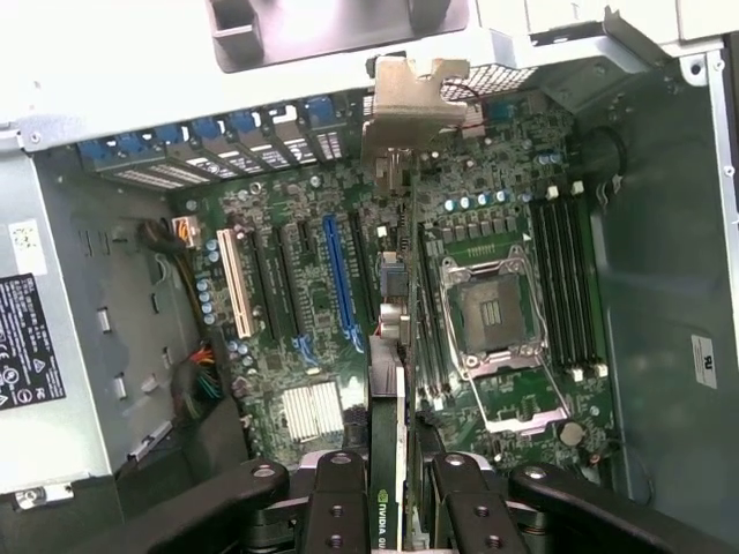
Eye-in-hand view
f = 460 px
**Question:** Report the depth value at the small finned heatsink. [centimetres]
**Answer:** 37.2 centimetres

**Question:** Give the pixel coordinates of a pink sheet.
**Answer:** No pink sheet in view

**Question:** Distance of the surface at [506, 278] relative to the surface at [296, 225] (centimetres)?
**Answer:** 17.4 centimetres

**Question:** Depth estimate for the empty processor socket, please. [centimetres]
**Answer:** 37.0 centimetres

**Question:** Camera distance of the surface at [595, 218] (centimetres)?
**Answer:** 36.1 centimetres

